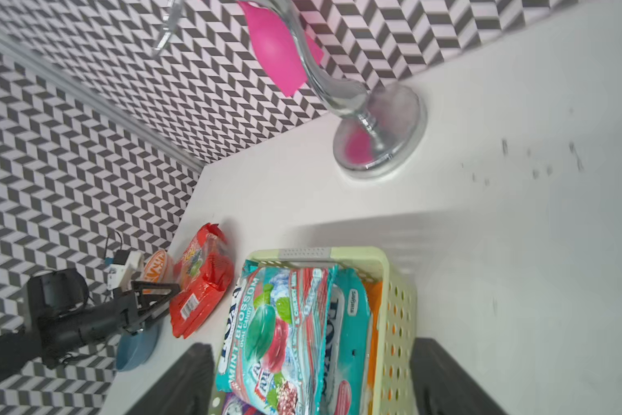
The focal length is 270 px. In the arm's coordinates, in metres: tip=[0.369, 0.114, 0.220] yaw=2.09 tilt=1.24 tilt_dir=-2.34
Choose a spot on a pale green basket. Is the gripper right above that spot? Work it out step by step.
Pale green basket: at (392, 396)
Where the gripper would land: (462, 395)
Offset right in the picture ~ -0.039 m
Offset up in the picture ~ -0.001 m
Picture right, in the arm's axes = (cos(yaw), sin(yaw)) = (cos(2.09), sin(2.09)) = (-0.496, 0.868)
Picture up, in the arm's axes = (-sin(yaw), cos(yaw)) = (-0.868, -0.496)
Move = offset right * picture right + offset up * picture up = -0.039 * (-0.496, 0.868) + (-0.001) * (-0.868, -0.496) = (0.020, -0.033) m
Goal = tip + move = (0.369, 0.114) + (0.020, -0.033) = (0.389, 0.081) m
Distance to move = sqrt(0.020**2 + (-0.033)**2) = 0.039 m
Lined up (within 0.02 m)? 0.039 >= 0.02, so no
